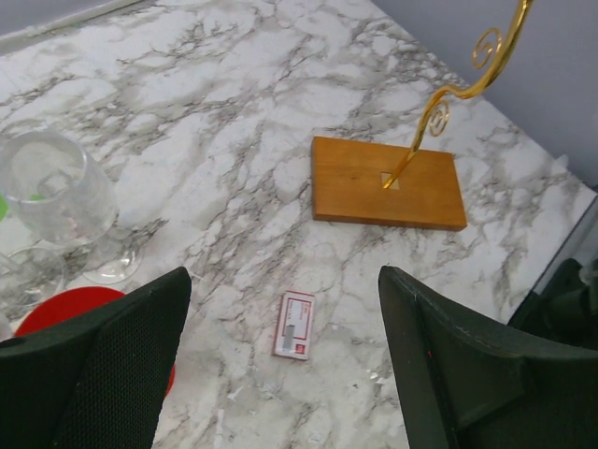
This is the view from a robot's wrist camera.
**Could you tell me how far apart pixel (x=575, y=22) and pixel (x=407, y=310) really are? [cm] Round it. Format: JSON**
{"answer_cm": 65}

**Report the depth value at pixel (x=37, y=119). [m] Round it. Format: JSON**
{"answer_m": 0.45}

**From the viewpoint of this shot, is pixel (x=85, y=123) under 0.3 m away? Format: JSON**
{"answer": false}

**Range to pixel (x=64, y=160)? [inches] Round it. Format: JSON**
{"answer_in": 10}

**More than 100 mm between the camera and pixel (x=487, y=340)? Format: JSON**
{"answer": false}

